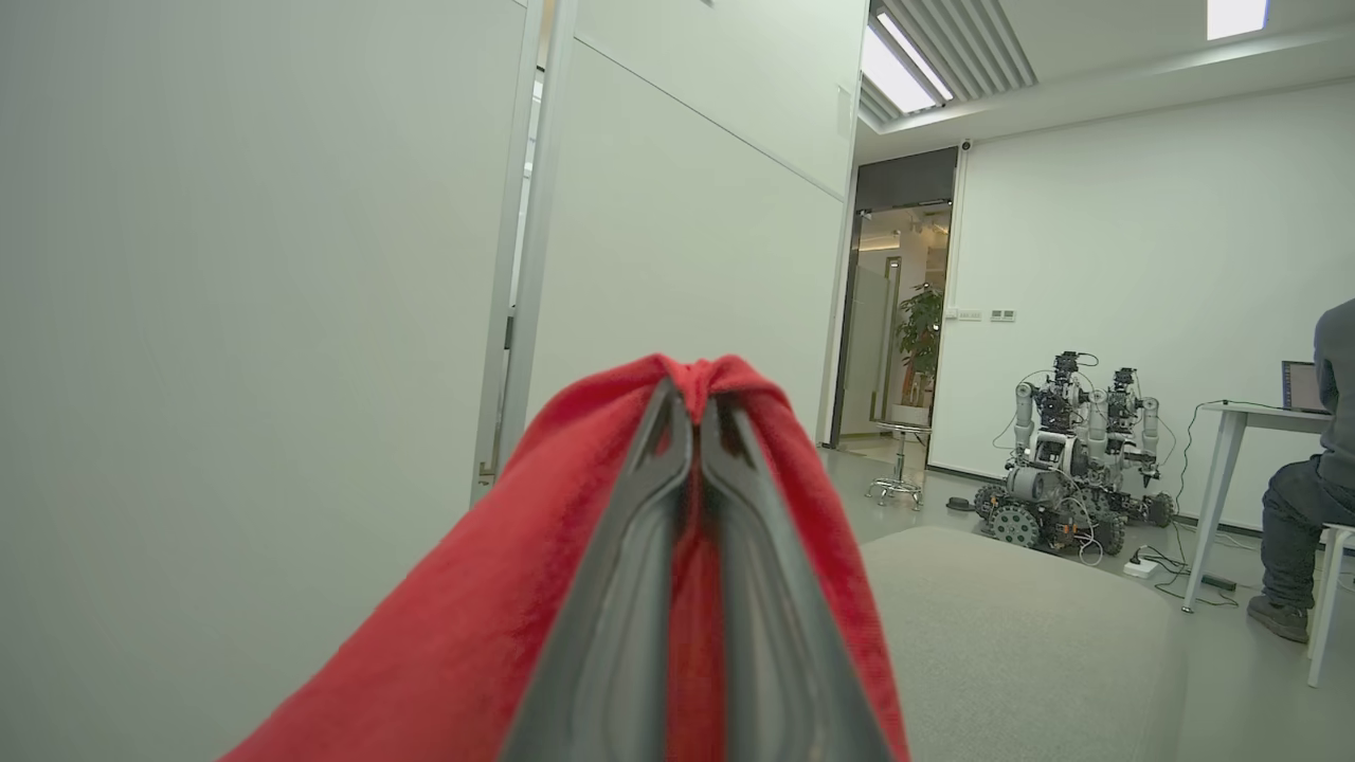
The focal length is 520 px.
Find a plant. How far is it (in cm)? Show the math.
Pixel: (919, 308)
Edge pixels: (910, 403), (921, 285)
Span in the image = sqrt((921 - 910)**2 + (403 - 285)**2) = 119 px
Physical span ~ 98.8 cm
Depth = focal length * physical span / span in the image = 520 * 98.8 / 119 = 431.7 cm
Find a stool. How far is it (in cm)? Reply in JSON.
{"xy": [891, 485], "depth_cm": 322.7}
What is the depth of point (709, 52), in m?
1.114
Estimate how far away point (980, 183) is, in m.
3.991
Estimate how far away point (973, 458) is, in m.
3.880
